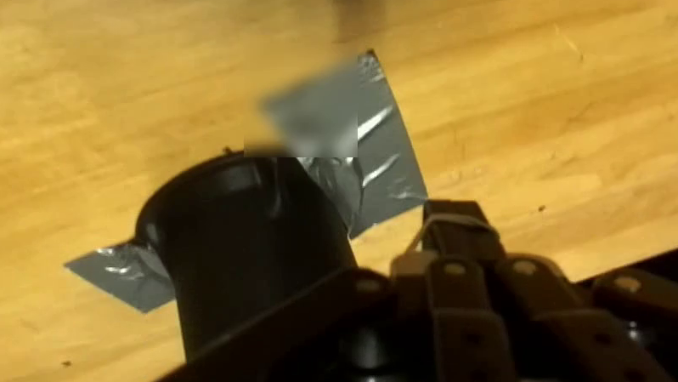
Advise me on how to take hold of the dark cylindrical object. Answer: Grip it gently around its sides and avoid catching the pieces of tape.
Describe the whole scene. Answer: A dark gripper reaches in from the bottom over a light wooden surface, with a pale band around one of its parts. Next to it is a black cylindrical object with shiny silver-grey tape at its sides. Part of the picture near the tape looks blurred.
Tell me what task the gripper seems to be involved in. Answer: It seems to be reaching for or handling a black cylindrical object on a wooden surface, though the exact goal isn't clear.
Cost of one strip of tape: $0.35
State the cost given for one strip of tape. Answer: $0.35
What's the distance to the elastic at <460, 219> from the camera position? Use inches. Format: JSON Answer: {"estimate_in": 6.1}
From the camera, how far is the surface at <217, 252>? Use inches. Format: JSON Answer: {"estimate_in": 9.5}
How far is the surface at <646, 129> from where the picture was taken? Use inches. Format: JSON Answer: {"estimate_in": 12.8}
